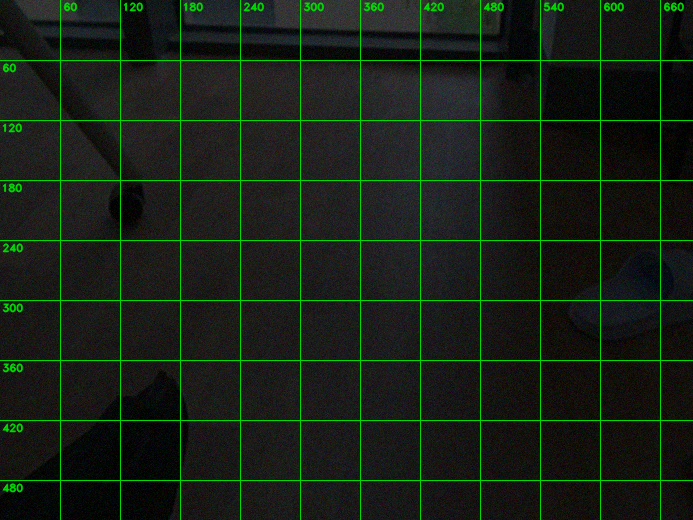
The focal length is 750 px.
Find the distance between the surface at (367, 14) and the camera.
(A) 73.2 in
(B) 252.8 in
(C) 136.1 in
(A)
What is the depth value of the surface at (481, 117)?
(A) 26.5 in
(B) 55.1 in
(B)
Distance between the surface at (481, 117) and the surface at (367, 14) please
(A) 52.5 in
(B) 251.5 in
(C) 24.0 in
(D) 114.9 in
(C)
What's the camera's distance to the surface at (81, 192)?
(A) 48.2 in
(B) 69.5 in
(A)
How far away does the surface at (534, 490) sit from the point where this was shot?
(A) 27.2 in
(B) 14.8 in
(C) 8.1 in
(A)
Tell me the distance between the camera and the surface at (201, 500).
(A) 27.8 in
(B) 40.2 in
(A)
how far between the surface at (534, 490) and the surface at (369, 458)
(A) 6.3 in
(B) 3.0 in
(A)
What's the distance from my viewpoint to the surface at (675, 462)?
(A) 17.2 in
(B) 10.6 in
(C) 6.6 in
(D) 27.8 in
(D)
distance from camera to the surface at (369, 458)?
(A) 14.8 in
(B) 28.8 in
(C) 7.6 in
(B)
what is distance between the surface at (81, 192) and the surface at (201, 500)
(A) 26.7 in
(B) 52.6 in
(A)
